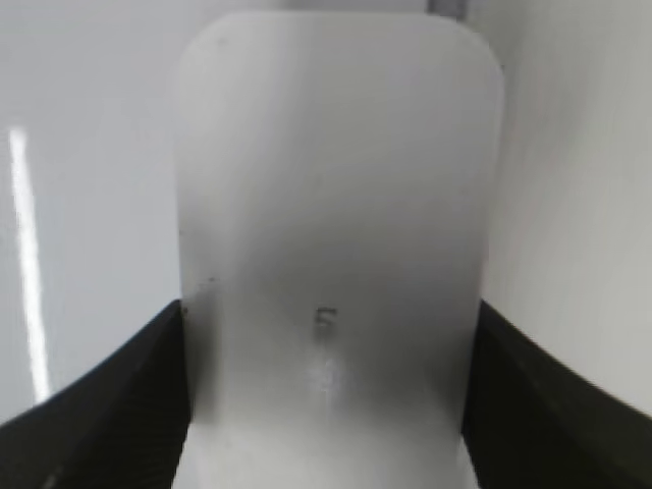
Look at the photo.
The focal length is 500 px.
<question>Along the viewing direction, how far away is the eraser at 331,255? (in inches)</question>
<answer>3.9 inches or so.</answer>
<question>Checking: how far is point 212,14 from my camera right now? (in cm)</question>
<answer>The depth is 19.3 centimetres.</answer>
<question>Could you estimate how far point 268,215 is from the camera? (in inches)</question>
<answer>Depth: 3.9 inches.</answer>
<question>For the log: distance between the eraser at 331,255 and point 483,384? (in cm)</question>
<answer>Approximately 3.8 centimetres.</answer>
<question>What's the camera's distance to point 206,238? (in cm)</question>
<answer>It's roughly 10.0 centimetres from the lens.</answer>
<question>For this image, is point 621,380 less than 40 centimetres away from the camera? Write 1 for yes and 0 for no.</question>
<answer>1</answer>
